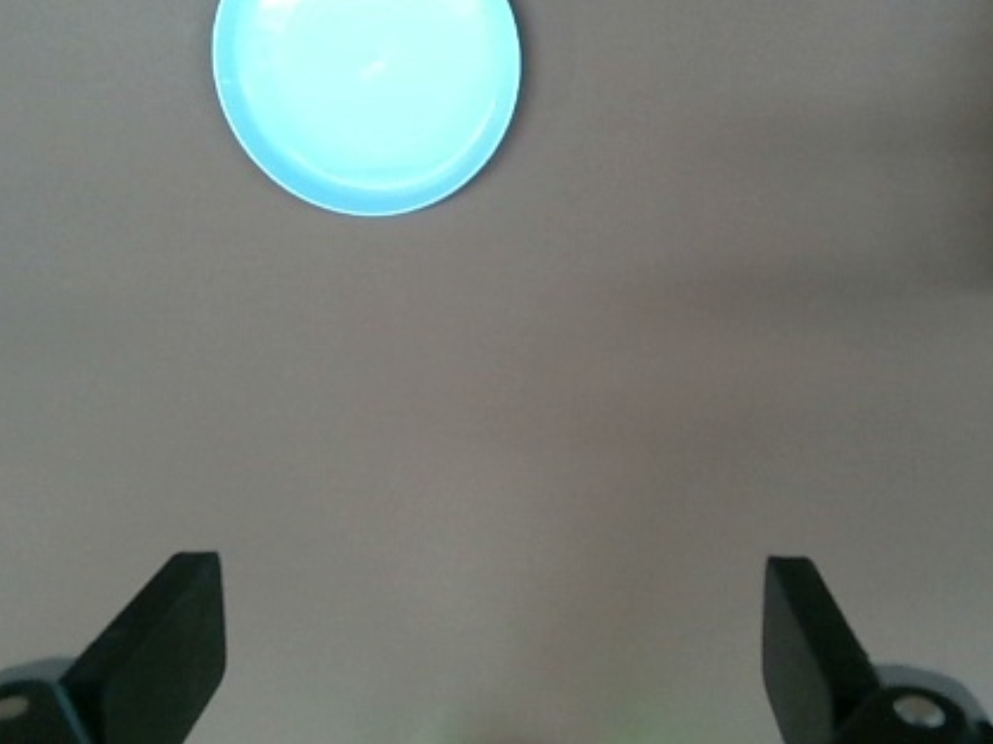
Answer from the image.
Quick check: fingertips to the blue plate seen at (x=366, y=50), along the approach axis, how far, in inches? Roughly 16.0 in.
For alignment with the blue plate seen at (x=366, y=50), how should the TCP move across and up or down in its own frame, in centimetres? It's 10.2 cm to the left and 15.5 cm up in the gripper's frame.
